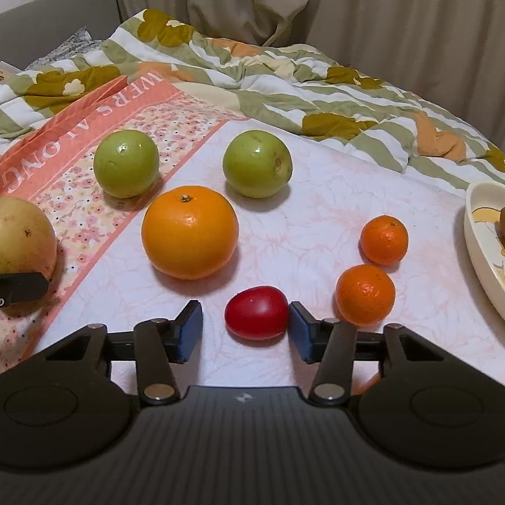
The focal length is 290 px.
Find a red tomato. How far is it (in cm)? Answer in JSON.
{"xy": [256, 312], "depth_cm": 14.7}
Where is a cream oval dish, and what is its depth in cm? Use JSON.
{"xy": [488, 288], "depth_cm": 16.4}
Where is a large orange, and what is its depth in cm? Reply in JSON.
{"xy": [189, 232], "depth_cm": 15.2}
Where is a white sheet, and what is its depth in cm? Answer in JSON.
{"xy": [317, 233], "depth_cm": 21.1}
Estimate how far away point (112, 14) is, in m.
1.095
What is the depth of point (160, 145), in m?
0.272
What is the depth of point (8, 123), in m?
0.593
